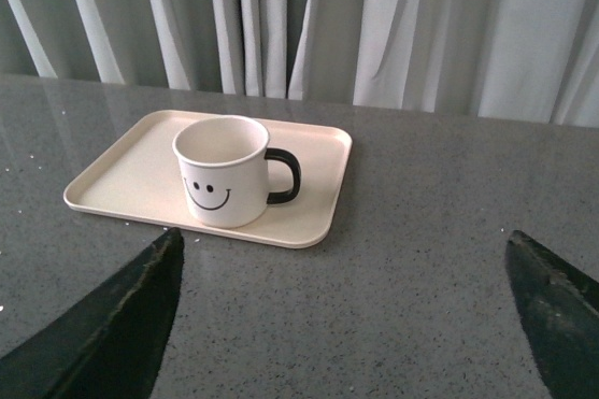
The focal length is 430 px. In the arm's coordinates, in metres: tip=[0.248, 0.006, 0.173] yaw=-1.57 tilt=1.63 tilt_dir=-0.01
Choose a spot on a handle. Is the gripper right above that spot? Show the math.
Handle: pixel (274, 154)
Spot straight below the gripper: below the image
Gap right in the image ≈ -0.045 m
Gap up in the image ≈ 0.297 m
Image right, in the arm's axes = (cos(yaw), sin(yaw)) = (cos(-1.57), sin(-1.57)) = (0.001, -1.000)
Image up, in the arm's axes = (-sin(yaw), cos(yaw)) = (1.000, 0.001)
Move = gap right × image right + gap up × image up = -0.045 × (0.001, -1.000) + 0.297 × (1.000, 0.001) = (0.297, 0.045) m
New position = tip + move = (0.248, 0.006) + (0.297, 0.045) = (0.545, 0.051) m
Length of the move = √(0.297² + 0.045²) = 0.300 m
Lined up (within 0.02 m)? 0.300 ≥ 0.02, so no
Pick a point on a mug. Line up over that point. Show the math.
Mug: pixel (222, 152)
Spot straight below the gripper: below the image
Gap right in the image ≈ -0.108 m
Gap up in the image ≈ 0.341 m
Image right, in the arm's axes = (cos(yaw), sin(yaw)) = (cos(-1.57), sin(-1.57)) = (0.001, -1.000)
Image up, in the arm's axes = (-sin(yaw), cos(yaw)) = (1.000, 0.001)
Move = gap right × image right + gap up × image up = -0.108 × (0.001, -1.000) + 0.341 × (1.000, 0.001) = (0.341, 0.108) m
New position = tip + move = (0.248, 0.006) + (0.341, 0.108) = (0.589, 0.114) m
Length of the move = √(0.341² + 0.108²) = 0.358 m
Already lined up (within 0.02 m)? 0.358 ≥ 0.02, so no
